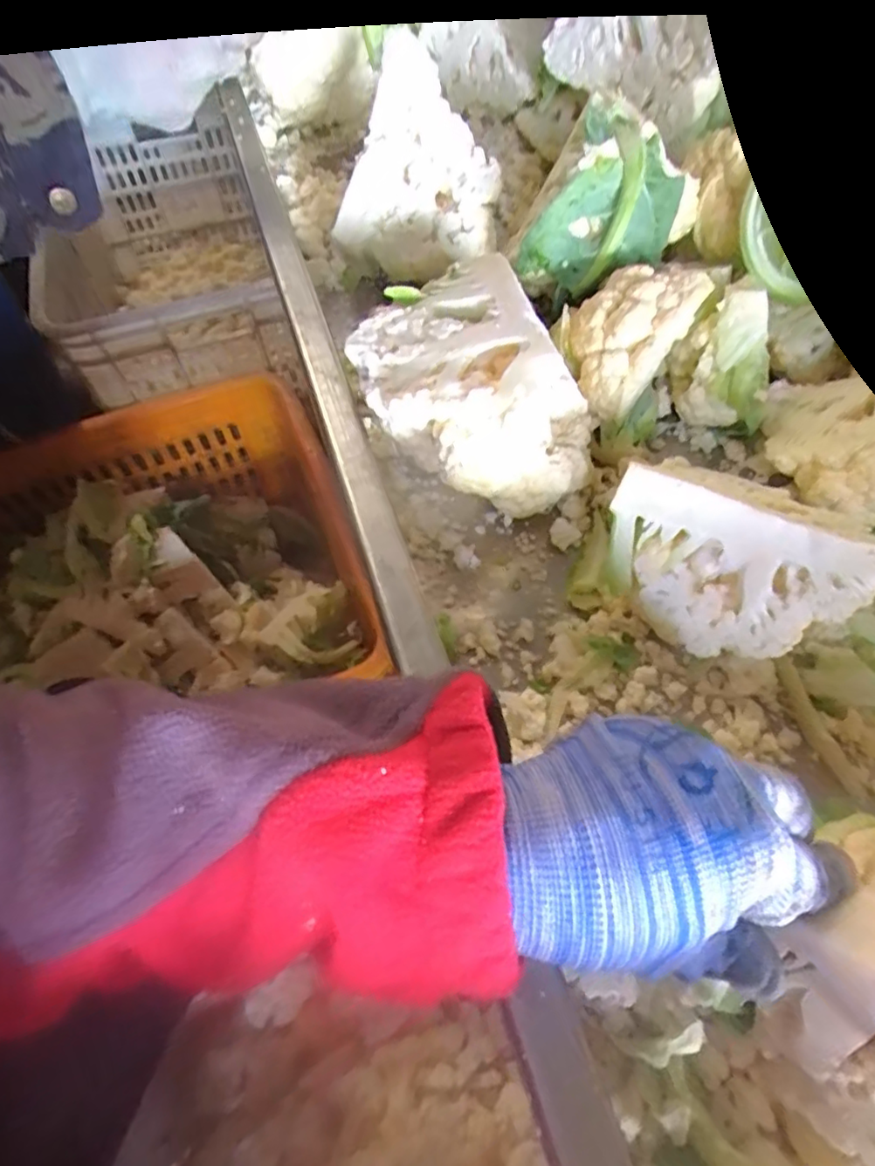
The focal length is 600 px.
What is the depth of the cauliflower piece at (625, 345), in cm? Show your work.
Edge pixels: (707, 271), (597, 422)
True size ≈ 10.6 cm
Apparent size = √((707 - 597)² + (422 - 271)²) = 187 px
Depth = focal length · true size / apparent size = 600 · 10.6 / 187 = 34.0 cm
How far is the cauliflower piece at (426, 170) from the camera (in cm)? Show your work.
Edge pixels: (412, 32), (349, 257)
True size ≈ 15.2 cm
Apparent size = √((412 - 349)² + (257 - 32)²) = 234 px
Depth = focal length · true size / apparent size = 600 · 15.2 / 234 = 39.0 cm
